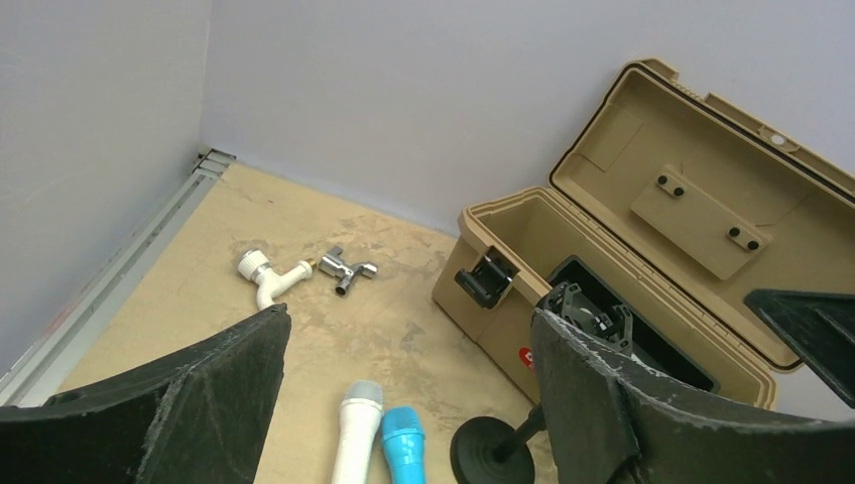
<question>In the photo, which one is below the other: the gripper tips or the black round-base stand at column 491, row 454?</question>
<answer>The black round-base stand at column 491, row 454</answer>
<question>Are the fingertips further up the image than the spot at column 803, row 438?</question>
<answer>Yes</answer>
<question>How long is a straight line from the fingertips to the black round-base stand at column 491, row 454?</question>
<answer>43.6cm</answer>
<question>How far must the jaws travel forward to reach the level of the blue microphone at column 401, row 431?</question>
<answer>8.0cm</answer>
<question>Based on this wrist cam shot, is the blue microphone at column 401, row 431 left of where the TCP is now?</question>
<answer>Yes</answer>
